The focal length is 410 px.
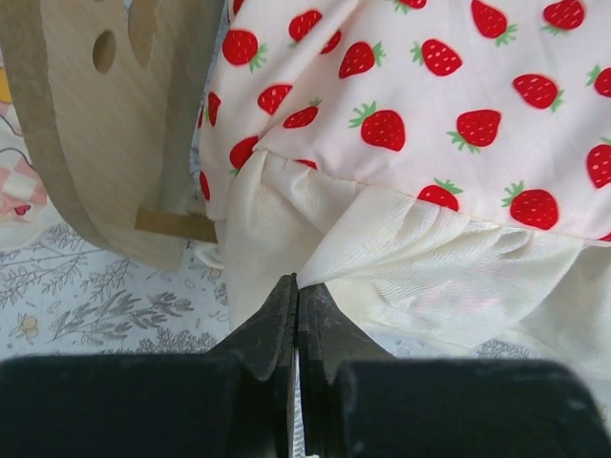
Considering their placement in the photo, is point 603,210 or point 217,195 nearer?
point 603,210

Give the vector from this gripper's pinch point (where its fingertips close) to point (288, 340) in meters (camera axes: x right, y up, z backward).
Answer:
(-0.003, -0.003, 0.062)

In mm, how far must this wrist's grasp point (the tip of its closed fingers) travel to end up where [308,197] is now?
33

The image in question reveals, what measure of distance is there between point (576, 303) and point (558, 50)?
0.344 feet

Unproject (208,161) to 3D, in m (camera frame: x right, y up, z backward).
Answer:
(-0.044, 0.031, -0.189)

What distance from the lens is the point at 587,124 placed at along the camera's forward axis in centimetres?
15.4

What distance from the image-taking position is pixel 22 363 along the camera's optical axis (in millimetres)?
33

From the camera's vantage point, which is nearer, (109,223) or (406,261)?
(406,261)

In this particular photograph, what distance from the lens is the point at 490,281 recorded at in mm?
160

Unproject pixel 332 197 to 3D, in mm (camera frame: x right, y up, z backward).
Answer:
(10, 12, -155)

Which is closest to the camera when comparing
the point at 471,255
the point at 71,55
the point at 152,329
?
the point at 71,55

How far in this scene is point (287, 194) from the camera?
6.25 inches

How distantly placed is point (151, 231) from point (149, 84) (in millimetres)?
73

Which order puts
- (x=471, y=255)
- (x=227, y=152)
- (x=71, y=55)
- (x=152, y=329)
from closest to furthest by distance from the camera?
(x=71, y=55)
(x=471, y=255)
(x=227, y=152)
(x=152, y=329)

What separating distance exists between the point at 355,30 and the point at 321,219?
0.076 m

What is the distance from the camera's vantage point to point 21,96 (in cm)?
12.3

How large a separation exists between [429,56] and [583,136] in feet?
0.216

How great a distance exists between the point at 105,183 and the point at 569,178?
0.182 metres

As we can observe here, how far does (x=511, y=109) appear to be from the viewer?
156 millimetres

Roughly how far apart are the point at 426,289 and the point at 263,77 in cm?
11.1

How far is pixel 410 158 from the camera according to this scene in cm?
15.1

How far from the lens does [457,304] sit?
0.168 meters

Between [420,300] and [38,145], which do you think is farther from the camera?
[420,300]

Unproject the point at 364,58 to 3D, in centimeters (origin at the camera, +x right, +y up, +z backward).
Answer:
(2.3, 6.6, -15.8)

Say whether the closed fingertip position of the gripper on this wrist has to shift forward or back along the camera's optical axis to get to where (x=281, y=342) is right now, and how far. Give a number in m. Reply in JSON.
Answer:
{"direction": "back", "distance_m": 0.065}

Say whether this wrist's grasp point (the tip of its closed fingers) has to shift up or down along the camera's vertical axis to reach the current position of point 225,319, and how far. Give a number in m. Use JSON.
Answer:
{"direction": "down", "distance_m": 0.051}

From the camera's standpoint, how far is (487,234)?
0.148m
